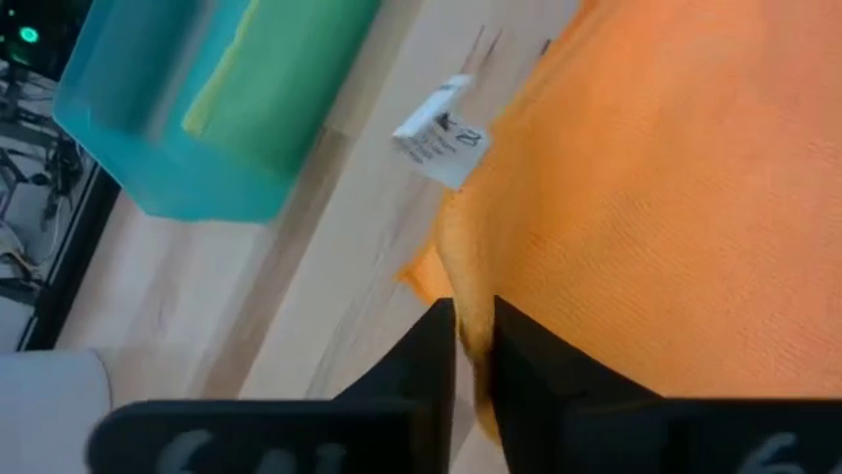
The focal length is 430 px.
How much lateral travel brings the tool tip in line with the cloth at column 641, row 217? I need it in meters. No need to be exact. right by 0.07 meters
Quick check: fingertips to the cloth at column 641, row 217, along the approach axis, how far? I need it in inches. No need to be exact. about 2 inches
